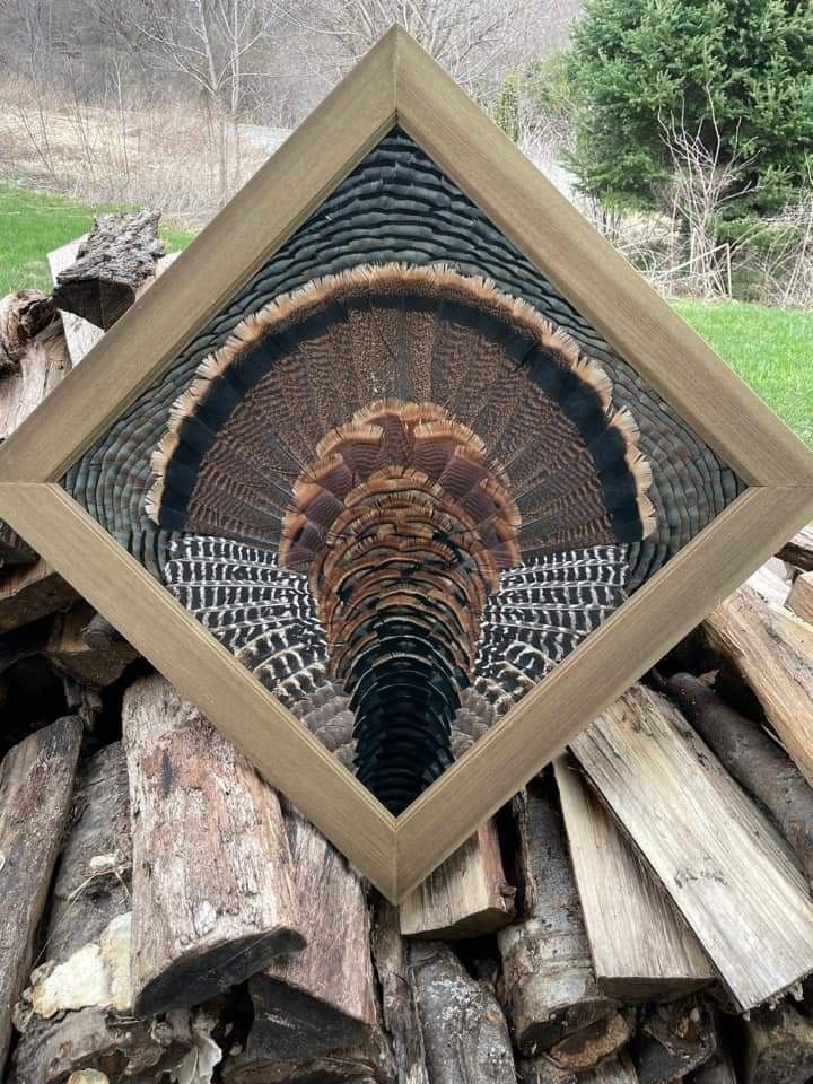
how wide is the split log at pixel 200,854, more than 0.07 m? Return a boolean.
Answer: True
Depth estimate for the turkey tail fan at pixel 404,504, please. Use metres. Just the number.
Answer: 1.34
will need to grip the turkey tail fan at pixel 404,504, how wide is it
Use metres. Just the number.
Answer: 0.46
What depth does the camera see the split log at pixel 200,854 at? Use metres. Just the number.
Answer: 1.24
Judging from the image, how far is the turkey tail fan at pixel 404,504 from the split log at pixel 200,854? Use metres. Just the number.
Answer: 0.38
